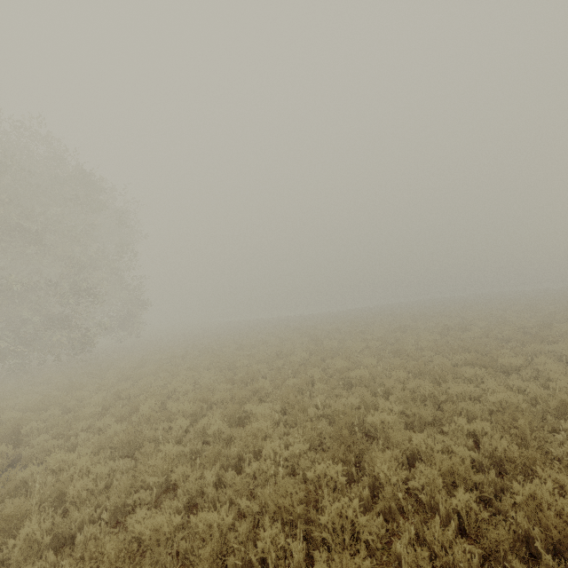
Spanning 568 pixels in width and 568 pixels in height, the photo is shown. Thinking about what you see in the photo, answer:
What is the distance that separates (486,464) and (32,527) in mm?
7352

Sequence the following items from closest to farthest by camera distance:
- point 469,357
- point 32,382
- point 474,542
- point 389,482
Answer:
point 474,542
point 389,482
point 469,357
point 32,382

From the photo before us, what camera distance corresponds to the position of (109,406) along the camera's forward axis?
10.7 metres

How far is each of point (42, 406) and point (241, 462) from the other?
31.8 ft

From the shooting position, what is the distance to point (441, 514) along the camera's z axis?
397 cm

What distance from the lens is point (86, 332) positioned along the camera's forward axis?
19.9 meters

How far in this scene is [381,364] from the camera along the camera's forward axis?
11.5m

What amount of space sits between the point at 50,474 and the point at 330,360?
987 cm

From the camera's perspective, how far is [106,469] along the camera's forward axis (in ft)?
18.8

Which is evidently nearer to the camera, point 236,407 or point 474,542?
point 474,542

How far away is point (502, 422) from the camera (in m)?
5.71

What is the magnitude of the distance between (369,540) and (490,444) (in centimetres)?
339

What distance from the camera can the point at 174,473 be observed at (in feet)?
18.7

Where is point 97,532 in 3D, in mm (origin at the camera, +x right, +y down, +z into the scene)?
(-2888, 3835, 4391)

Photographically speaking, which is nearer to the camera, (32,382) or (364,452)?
(364,452)

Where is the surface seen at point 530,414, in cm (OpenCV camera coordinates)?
(531, 280, 612)

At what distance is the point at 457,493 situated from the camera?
4.06 meters

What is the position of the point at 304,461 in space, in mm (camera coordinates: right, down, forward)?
(404, 3429, 5500)

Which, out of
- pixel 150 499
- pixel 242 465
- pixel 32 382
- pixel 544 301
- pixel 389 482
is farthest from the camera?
pixel 544 301

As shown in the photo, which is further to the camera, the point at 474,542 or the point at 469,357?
the point at 469,357

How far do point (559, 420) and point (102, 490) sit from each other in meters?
9.70

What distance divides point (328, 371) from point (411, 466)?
20.4 feet

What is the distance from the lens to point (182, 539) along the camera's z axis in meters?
4.39
